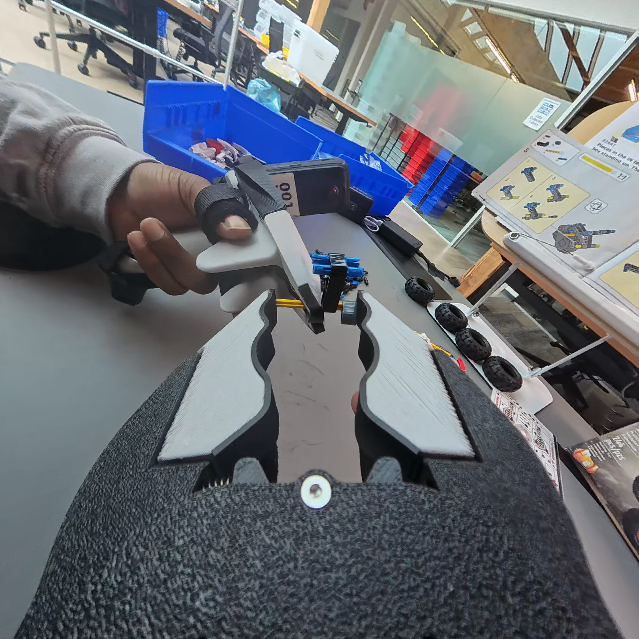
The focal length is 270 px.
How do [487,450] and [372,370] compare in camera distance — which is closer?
[487,450]

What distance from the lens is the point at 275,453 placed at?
0.20m

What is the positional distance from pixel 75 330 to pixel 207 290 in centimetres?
9.8

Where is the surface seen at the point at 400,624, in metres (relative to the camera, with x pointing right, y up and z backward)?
(0.011, -0.043, -0.038)

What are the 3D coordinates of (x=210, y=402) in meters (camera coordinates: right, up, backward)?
(-0.030, -0.023, -0.074)

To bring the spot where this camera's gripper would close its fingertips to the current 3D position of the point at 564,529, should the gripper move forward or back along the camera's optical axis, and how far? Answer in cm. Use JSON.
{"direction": "back", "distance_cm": 10.2}

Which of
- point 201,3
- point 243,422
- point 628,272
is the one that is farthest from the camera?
point 201,3

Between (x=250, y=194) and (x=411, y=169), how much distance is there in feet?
18.71

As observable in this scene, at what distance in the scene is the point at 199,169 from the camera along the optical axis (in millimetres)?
365

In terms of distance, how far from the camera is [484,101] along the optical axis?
12.211 ft

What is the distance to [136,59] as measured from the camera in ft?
7.99

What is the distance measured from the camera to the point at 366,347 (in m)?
0.10

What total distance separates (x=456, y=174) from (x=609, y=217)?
16.201 ft

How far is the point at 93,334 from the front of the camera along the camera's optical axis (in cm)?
19.8

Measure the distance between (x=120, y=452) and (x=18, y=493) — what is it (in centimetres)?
13.4

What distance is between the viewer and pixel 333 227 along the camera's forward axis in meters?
0.55

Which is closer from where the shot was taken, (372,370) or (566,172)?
(372,370)

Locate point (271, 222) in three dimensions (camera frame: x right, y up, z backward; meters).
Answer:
(-0.027, 0.054, -0.150)

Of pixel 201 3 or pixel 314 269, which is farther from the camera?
pixel 201 3

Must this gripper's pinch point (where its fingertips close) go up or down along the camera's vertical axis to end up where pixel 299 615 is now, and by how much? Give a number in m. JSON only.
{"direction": "down", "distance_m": 0.057}

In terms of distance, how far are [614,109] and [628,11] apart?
4.17m

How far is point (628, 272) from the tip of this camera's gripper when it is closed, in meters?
0.41

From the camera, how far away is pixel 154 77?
212.2 centimetres

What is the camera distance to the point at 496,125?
3.62 m

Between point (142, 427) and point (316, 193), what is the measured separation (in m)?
0.23

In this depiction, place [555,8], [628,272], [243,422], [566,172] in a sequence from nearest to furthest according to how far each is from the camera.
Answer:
[243,422]
[628,272]
[566,172]
[555,8]

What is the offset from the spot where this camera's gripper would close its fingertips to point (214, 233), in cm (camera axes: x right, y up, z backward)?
(-6.2, 3.7, -0.7)
